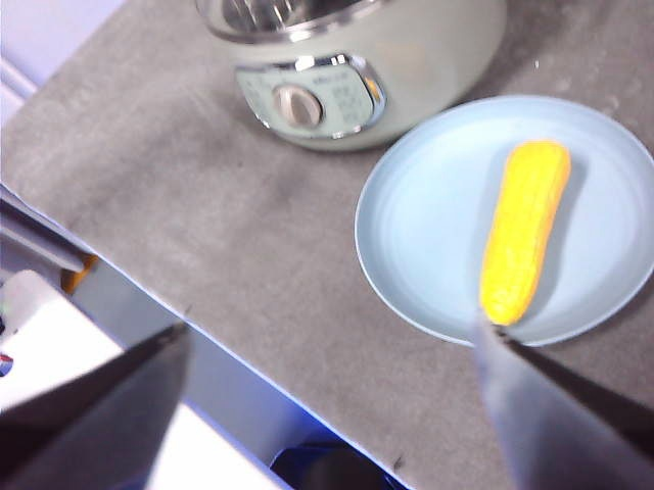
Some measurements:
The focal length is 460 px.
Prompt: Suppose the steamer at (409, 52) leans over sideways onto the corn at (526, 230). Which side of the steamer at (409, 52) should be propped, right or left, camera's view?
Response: right

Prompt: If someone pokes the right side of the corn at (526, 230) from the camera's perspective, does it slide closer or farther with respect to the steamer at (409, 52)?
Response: closer

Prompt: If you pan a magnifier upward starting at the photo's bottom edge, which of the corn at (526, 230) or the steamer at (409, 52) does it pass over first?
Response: the corn

